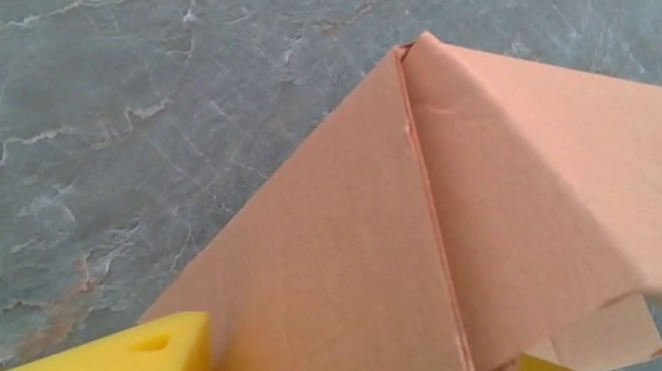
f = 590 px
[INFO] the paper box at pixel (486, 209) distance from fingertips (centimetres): 5
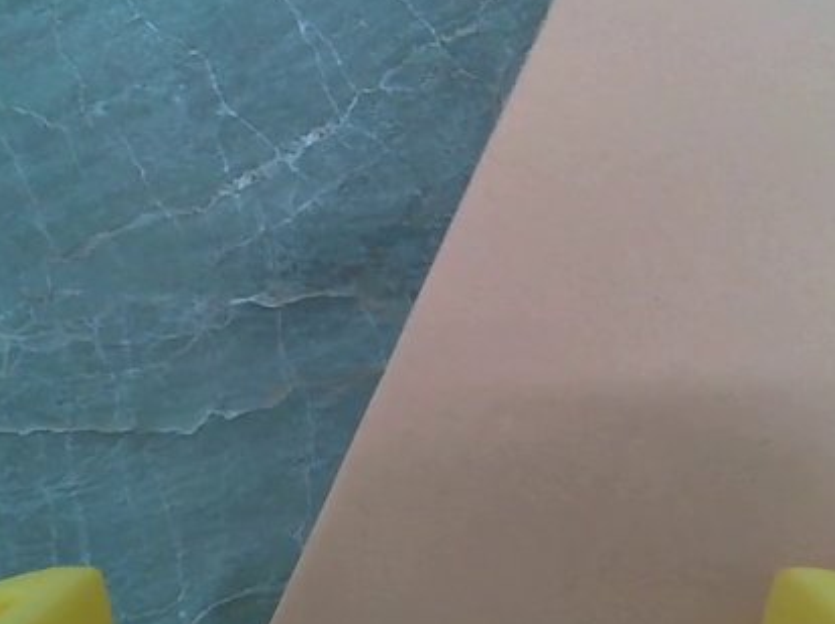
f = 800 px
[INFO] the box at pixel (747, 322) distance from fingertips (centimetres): 5
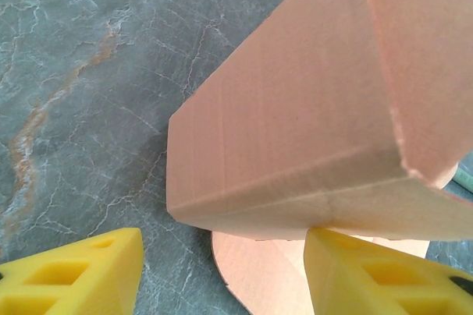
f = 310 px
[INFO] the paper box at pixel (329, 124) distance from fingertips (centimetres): 5
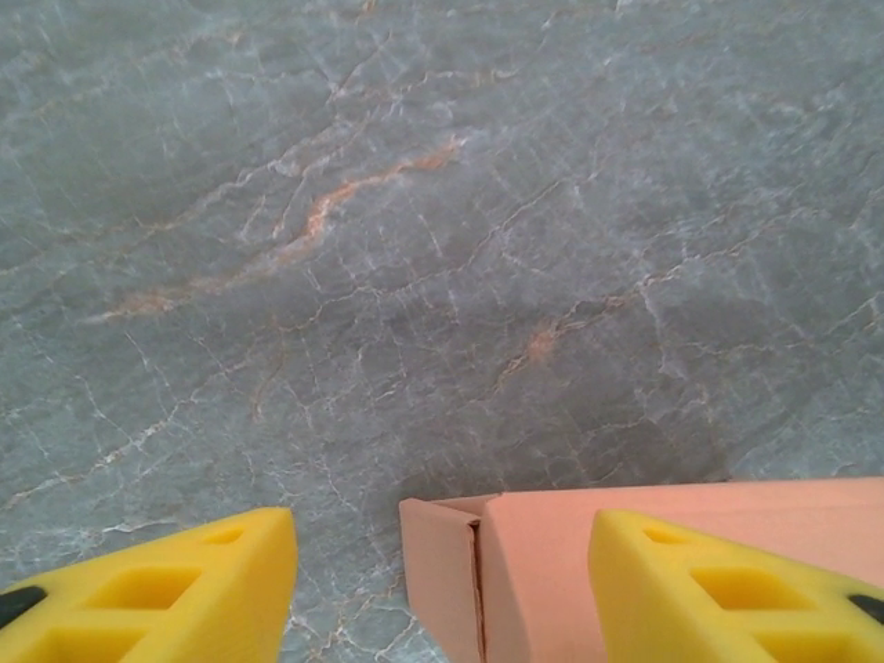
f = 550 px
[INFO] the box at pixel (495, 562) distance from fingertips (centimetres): 3
